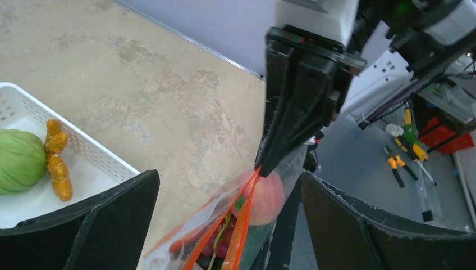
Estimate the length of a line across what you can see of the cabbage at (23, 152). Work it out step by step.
True span ≈ 8.7 cm
Edge pixels: (23, 131), (23, 190)
Apparent span = 190 − 131 = 59 px
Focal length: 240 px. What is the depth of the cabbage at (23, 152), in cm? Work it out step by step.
Depth = focal length × true span ÷ apparent span = 240 × 8.7 ÷ 59 = 35.4 cm
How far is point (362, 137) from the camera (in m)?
0.786
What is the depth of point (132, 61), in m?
0.610
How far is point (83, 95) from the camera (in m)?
0.513
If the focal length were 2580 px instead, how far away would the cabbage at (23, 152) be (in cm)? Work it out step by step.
Depth = focal length × true span ÷ apparent span = 2580 × 8.7 ÷ 59 = 380.4 cm
